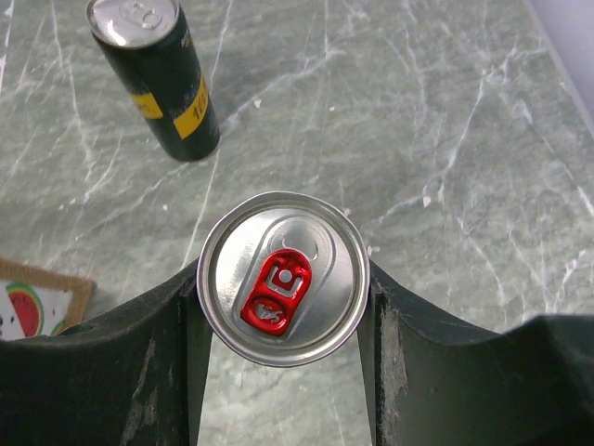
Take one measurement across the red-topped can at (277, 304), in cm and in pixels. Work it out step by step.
True span ~ 5.5 cm
Edges: (265, 365), (299, 194)
Span in pixels = sqrt((299 - 265)**2 + (365 - 194)**2) = 174 px
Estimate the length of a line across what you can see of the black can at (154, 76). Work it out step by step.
True span ~ 5.3 cm
Edges: (125, 86), (198, 62)
Span in pixels = sqrt((198 - 125)**2 + (86 - 62)**2) = 77 px
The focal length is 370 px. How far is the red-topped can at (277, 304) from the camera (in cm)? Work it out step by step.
Depth = focal length * true span / span in pixels = 370 * 5.5 / 174 = 11.7 cm
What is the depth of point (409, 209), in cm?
33.9
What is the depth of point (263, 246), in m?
0.118
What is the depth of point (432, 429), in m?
0.070
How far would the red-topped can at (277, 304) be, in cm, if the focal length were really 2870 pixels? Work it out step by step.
Depth = focal length * true span / span in pixels = 2870 * 5.5 / 174 = 90.7 cm
